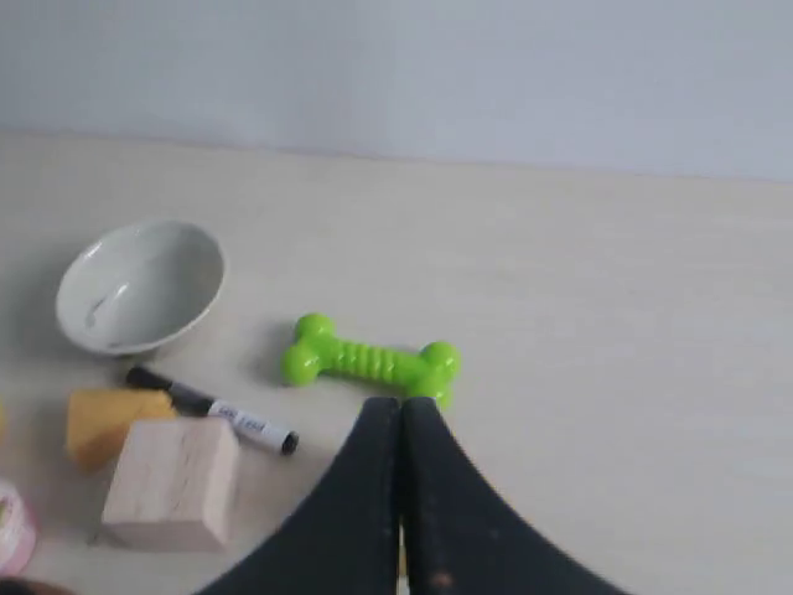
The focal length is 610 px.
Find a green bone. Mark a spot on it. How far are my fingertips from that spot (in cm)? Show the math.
Where the fingertips would meet: pixel (402, 443), depth ≈ 12.0 cm
Green bone: pixel (369, 360), depth ≈ 45.9 cm
Ahead = object depth - fingertip depth = 45.9 - 12.0 = 33.9 cm
Right of the fingertips ≈ -2.1 cm
Down from the fingertips ≈ 3.3 cm
Straight-line distance = √(ahead² + right² + down²) = √(33.9² + (-2.1)² + 3.3²) = 34.1 cm
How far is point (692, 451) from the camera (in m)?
0.427
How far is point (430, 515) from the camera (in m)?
0.075
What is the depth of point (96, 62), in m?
0.608
